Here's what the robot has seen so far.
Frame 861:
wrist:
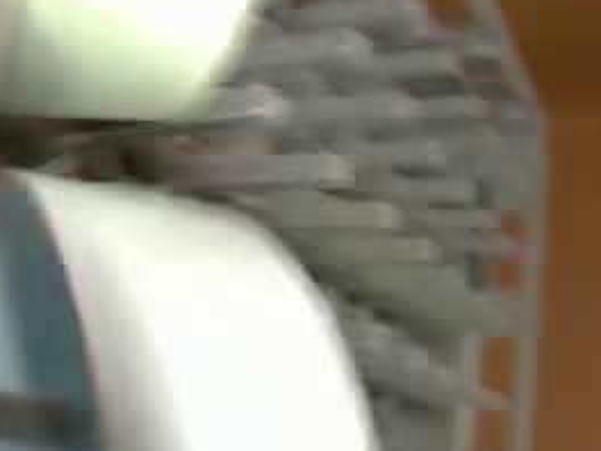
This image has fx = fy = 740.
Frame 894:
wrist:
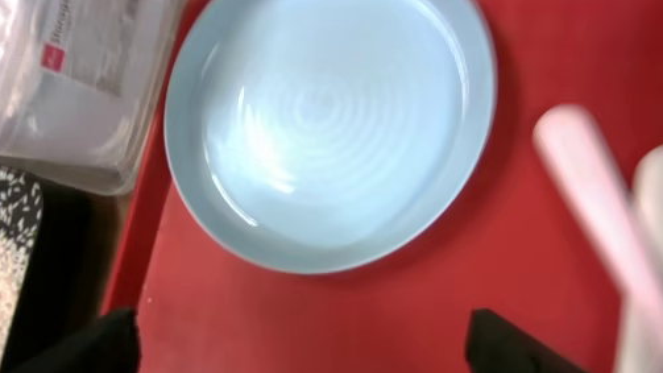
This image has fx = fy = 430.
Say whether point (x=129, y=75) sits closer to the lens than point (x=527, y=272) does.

No

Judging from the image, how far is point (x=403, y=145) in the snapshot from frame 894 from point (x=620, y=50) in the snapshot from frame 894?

~10.7 cm

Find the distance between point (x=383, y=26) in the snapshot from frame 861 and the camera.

~44.8 cm

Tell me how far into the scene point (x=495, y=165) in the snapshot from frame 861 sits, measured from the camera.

~57.3 cm

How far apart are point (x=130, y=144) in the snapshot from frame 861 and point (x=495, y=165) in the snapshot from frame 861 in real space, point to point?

~35.6 cm

